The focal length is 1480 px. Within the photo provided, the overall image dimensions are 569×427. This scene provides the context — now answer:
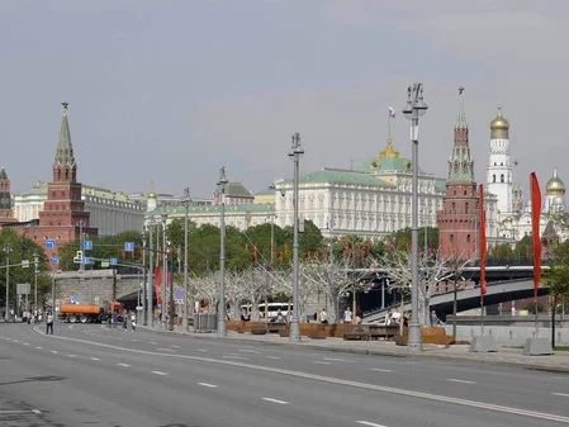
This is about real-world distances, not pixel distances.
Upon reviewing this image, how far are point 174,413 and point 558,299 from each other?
45786 millimetres

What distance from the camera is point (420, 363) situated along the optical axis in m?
43.8

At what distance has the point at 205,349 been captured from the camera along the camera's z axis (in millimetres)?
58728

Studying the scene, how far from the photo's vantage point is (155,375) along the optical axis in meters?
36.1

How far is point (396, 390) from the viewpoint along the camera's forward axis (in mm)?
28947

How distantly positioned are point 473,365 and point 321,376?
901 cm

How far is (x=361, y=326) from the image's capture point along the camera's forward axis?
70.3m

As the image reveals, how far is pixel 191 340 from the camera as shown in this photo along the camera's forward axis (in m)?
75.9

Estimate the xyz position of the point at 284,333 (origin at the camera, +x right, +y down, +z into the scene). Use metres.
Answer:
(0.00, 6.43, 79.06)

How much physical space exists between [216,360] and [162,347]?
15.7m

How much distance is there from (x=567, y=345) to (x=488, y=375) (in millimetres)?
32776

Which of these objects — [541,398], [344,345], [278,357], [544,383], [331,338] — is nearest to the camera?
[541,398]

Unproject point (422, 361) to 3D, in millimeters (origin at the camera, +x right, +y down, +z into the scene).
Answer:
(4195, 4503, 44925)

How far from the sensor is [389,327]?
6986 centimetres

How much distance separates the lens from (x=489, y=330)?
7703cm

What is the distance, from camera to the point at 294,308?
65686mm

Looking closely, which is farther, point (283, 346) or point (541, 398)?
point (283, 346)

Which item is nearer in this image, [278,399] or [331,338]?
[278,399]

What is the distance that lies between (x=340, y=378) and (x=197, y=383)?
351cm

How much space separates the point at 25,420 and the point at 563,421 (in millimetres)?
8309

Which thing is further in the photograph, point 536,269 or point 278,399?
point 536,269

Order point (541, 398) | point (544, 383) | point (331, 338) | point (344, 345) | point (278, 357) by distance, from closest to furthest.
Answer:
point (541, 398)
point (544, 383)
point (278, 357)
point (344, 345)
point (331, 338)

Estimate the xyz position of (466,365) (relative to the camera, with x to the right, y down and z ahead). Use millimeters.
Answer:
(5214, 4345, 42266)
